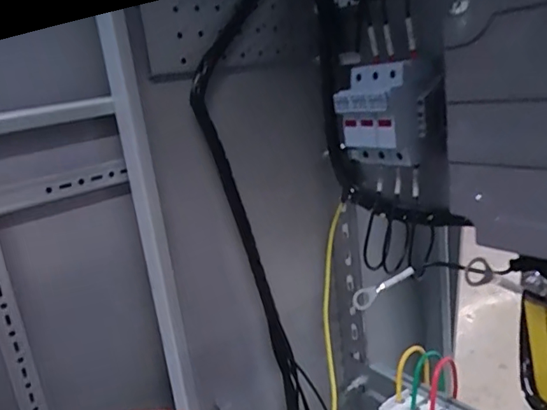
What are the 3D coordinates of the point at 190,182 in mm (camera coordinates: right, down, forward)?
(-71, -19, 432)

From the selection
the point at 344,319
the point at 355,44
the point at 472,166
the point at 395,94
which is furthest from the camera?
the point at 344,319

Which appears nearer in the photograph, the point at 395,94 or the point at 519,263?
the point at 519,263

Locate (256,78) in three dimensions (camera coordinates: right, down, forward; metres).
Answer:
(-0.016, -0.125, 0.498)

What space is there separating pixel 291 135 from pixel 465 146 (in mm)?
252

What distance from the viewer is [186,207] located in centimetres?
45.3

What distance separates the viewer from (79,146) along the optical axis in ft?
1.334

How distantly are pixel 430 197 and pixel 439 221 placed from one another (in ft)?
0.085

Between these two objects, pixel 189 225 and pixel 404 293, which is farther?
pixel 404 293

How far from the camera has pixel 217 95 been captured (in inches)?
17.74

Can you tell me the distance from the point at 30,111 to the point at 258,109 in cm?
21.1

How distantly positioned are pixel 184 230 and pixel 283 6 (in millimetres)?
236

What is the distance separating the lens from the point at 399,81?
37.1 cm

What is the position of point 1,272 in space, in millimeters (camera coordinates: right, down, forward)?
(-206, 51, 383)

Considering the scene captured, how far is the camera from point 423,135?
386mm

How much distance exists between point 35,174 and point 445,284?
491 mm

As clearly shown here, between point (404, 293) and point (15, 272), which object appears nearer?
point (15, 272)

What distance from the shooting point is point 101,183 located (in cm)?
41.9

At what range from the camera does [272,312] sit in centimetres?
47.3

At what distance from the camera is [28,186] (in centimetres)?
38.9

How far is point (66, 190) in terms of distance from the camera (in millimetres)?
400

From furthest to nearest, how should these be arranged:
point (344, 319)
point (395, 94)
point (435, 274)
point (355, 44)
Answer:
point (435, 274), point (344, 319), point (355, 44), point (395, 94)

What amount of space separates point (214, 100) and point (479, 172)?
0.773ft
